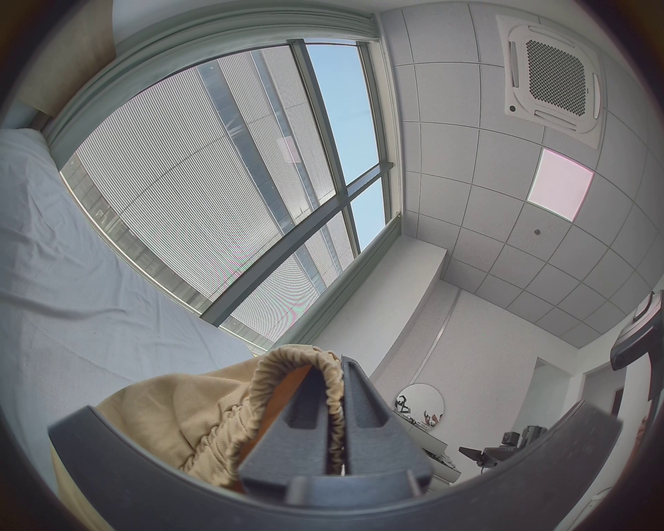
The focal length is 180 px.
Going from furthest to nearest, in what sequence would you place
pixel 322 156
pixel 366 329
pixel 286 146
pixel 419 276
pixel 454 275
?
pixel 454 275 → pixel 419 276 → pixel 366 329 → pixel 322 156 → pixel 286 146

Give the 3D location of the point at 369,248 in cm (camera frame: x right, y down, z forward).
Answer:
(48.8, -23.2, 227.8)

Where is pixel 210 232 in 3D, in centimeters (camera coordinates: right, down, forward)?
(-79.5, -22.4, 102.5)

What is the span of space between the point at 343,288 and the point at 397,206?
1.473 metres

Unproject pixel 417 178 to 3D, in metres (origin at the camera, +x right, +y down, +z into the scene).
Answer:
(1.076, -1.101, 1.972)

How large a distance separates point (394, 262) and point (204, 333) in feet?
7.809

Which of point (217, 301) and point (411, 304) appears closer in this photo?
point (217, 301)

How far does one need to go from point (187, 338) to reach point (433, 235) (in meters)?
2.914

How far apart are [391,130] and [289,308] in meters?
2.347

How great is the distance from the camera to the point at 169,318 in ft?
2.190

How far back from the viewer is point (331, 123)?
4.509ft

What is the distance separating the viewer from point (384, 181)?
2.233 m

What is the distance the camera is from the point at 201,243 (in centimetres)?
100.7

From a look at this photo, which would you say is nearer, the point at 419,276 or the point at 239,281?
the point at 239,281

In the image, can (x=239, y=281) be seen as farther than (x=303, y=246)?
No

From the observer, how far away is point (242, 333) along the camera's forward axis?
140.1 cm

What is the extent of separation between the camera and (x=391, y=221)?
2506mm

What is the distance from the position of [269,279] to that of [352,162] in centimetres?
148.5

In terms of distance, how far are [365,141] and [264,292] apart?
1.952m

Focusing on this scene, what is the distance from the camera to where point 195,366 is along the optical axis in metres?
0.571

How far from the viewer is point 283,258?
4.638ft

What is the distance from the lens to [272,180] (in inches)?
47.91

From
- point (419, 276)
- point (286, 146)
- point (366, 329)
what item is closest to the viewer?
point (286, 146)
